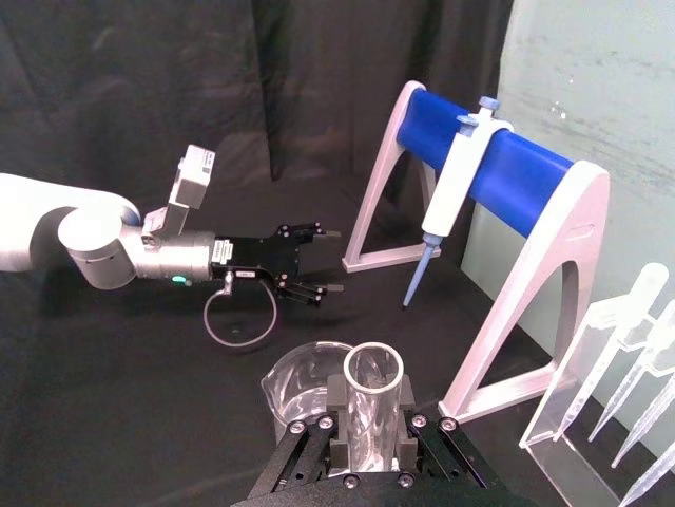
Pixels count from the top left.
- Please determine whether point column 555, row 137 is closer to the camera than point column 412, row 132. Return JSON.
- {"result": false}
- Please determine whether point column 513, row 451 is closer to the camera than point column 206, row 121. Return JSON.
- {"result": true}
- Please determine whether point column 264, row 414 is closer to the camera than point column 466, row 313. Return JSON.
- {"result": true}
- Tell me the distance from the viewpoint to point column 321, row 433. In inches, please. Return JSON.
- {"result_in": 5.2}
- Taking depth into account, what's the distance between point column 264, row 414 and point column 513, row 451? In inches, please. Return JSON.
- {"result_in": 10.0}
